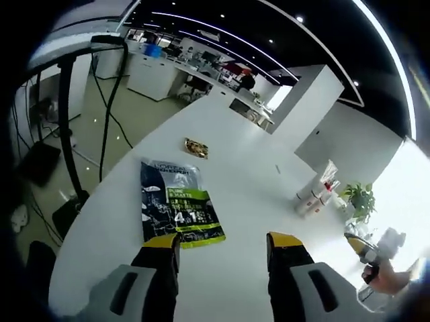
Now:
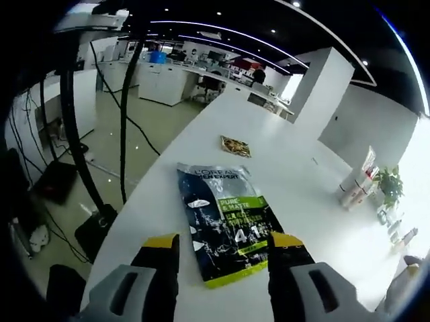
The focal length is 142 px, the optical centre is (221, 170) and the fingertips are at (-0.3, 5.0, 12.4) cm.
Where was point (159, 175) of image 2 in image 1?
[128, 165]
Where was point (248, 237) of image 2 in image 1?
[185, 220]
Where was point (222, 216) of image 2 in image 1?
[167, 200]
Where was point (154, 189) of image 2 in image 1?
[122, 175]
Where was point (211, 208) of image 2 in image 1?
[161, 193]
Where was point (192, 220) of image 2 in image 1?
[145, 200]
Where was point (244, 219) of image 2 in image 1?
[185, 205]
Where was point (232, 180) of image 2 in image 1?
[183, 175]
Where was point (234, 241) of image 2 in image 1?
[173, 220]
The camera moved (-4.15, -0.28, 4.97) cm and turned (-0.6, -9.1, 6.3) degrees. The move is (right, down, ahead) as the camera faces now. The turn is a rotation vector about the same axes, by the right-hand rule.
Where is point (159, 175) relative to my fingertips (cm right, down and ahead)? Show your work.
In image 1: (128, 165)
Lens distortion: too large to triangulate
Estimated depth ≈ 16.8 cm
Right of the camera ≈ -7.8 cm
Down from the camera ≈ 0.7 cm
Offset = (right, down, depth) - fingertips = (-7.8, 0.7, 16.8) - (-0.3, 5.0, 12.4) = (-7.5, -4.3, 4.4) cm
Between the fingers? no
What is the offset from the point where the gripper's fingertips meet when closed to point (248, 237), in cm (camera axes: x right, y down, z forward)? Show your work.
In image 1: (185, 220)
Lens distortion: too large to triangulate
Estimated depth ≈ 14.1 cm
Right of the camera ≈ 3.0 cm
Down from the camera ≈ 7.4 cm
Offset = (right, down, depth) - fingertips = (3.0, 7.4, 14.1) - (-0.3, 5.0, 12.4) = (3.3, 2.4, 1.7) cm
Between the fingers? no
